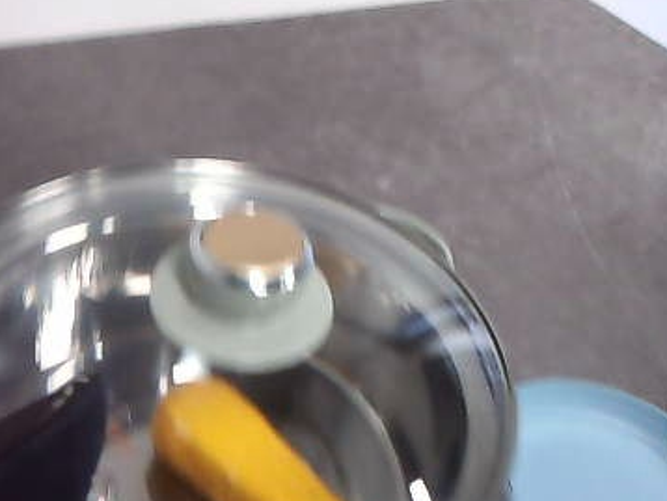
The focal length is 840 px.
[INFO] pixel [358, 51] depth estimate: 88.1 cm
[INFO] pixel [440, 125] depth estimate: 79.3 cm
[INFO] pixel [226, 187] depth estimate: 42.7 cm
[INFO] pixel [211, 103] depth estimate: 74.6 cm
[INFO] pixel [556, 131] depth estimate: 82.8 cm
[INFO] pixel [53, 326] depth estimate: 38.2 cm
